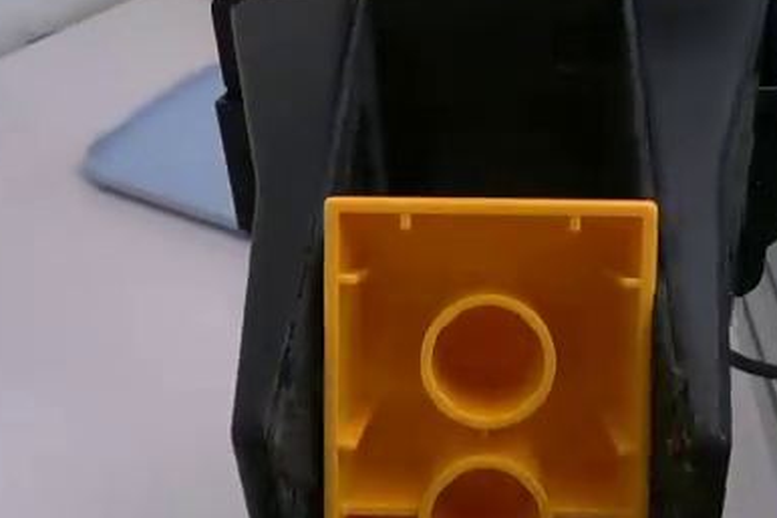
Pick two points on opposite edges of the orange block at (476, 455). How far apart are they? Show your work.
Physical size ≈ 3.0 cm
Edges: (327, 455), (647, 455)
Apparent size = 647 - 327 = 320 px
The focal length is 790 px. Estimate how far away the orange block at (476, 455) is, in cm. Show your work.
Distance from the camera = focal length × physical size / apparent size = 790 × 3.0 / 320 = 7.4 cm
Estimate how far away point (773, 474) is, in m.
0.52
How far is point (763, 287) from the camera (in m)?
0.69
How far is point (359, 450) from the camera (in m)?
0.08
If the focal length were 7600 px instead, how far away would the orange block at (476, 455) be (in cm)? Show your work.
Distance from the camera = focal length × physical size / apparent size = 7600 × 3.0 / 320 = 71.2 cm
